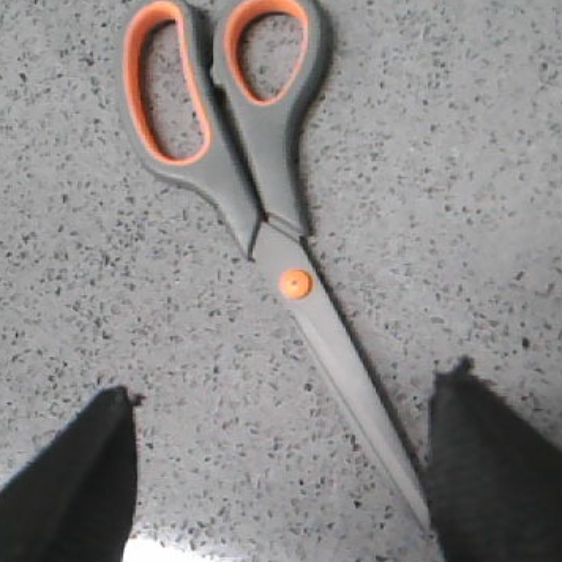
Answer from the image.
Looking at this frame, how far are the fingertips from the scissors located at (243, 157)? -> 6 inches
